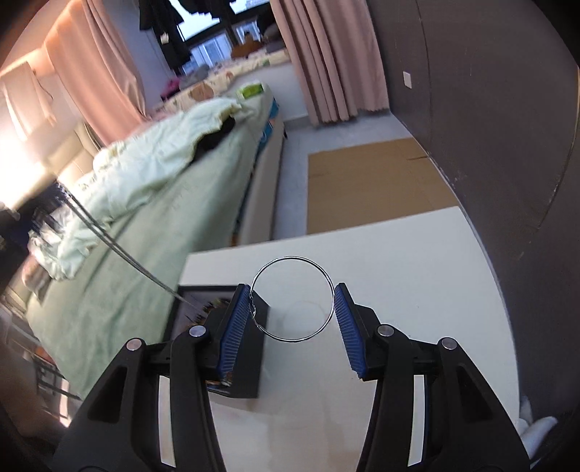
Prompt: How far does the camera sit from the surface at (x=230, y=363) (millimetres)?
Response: 70 millimetres

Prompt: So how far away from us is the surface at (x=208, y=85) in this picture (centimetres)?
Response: 137.4 centimetres

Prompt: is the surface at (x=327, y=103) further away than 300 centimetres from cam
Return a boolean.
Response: false

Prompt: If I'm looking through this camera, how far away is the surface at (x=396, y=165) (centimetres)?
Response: 103.4 centimetres

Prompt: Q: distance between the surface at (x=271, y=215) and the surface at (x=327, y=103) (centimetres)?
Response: 100.6 centimetres

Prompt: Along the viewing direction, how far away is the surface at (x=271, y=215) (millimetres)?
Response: 906 millimetres

